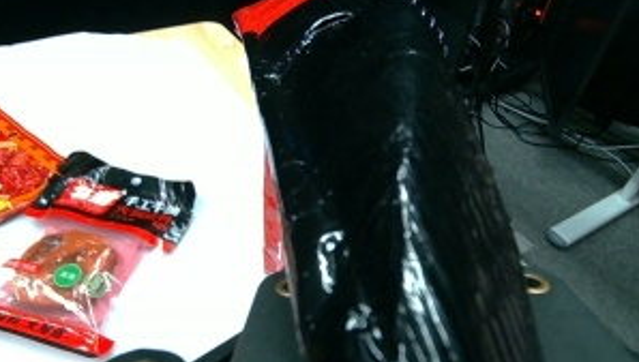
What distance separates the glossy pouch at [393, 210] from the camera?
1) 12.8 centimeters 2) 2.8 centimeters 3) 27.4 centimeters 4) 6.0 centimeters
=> 4
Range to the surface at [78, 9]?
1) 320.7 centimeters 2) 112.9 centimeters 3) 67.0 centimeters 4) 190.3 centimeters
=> 2
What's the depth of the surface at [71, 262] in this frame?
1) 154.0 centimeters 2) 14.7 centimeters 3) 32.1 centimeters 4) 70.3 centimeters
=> 3
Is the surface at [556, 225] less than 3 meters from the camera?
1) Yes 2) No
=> 1
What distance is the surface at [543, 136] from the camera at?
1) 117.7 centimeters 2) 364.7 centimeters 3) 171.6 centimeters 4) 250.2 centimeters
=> 3
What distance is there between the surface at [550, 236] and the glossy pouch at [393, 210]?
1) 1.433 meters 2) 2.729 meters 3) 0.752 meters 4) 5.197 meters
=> 1
